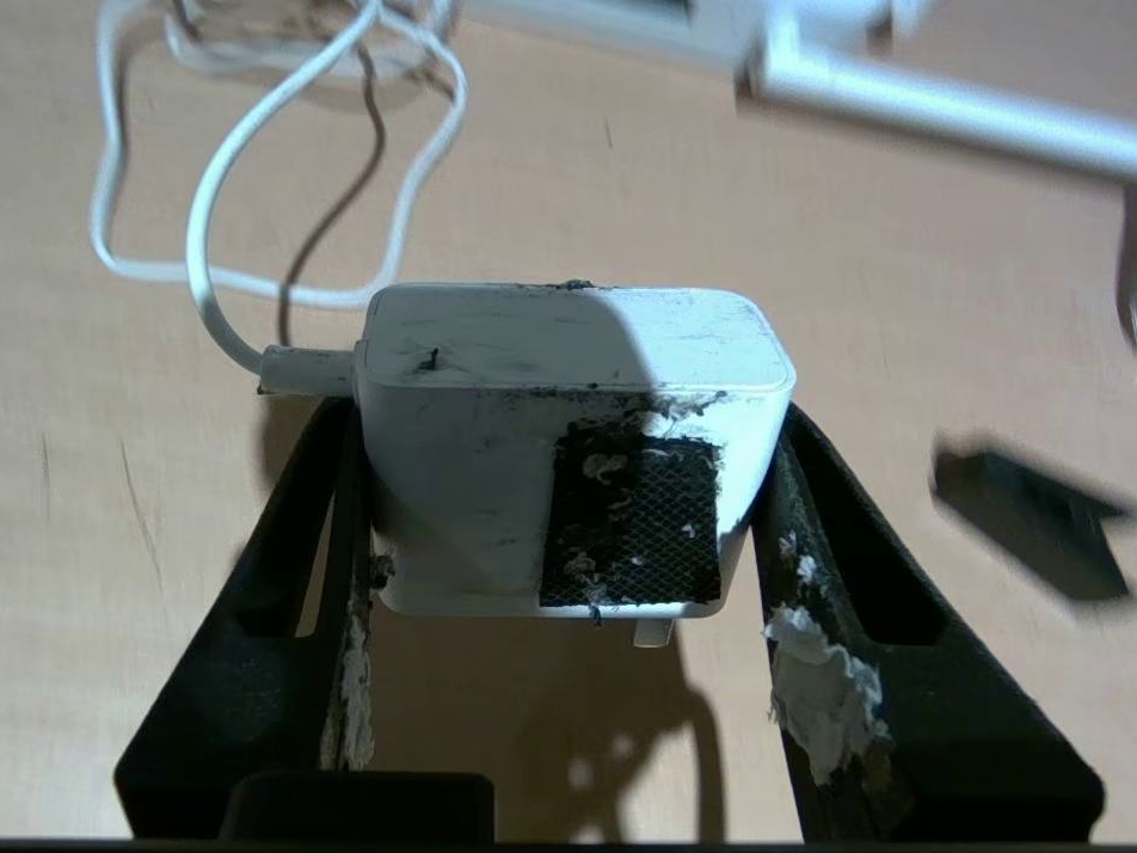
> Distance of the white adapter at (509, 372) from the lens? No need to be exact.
approx. 0.10 m
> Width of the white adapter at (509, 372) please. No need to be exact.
approx. 0.05 m
